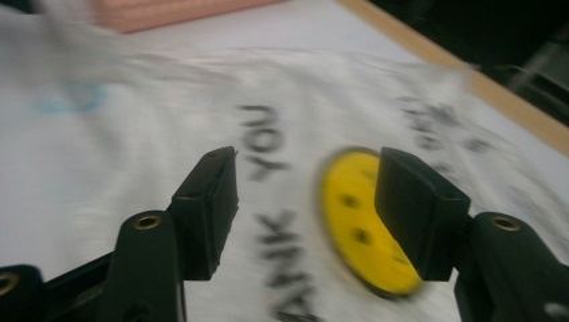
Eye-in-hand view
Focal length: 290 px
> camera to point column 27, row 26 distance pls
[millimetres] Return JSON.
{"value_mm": 316}
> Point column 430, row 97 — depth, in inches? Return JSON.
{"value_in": 12.3}
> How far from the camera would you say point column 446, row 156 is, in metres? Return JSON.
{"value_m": 0.274}
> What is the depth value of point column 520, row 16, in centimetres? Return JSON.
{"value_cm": 134.7}
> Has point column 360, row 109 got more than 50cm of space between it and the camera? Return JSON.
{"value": false}
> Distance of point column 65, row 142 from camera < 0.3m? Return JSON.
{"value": true}
